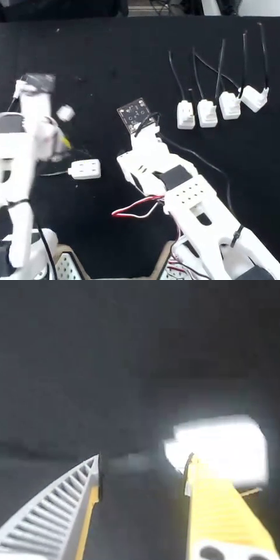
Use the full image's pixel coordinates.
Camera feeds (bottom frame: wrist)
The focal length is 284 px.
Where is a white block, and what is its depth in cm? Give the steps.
Location: (220, 447)
Edge pixels: (165, 453), (267, 450)
Apparent size = √((267 - 165)² + (453 - 450)²) = 102 px
Actual size ≈ 6.7 cm
Distance = focal length × actual size / apparent size = 284 × 6.7 / 102 = 18.7 cm
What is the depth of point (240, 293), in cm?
16.4
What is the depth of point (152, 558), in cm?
20.7
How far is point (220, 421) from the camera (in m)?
0.183
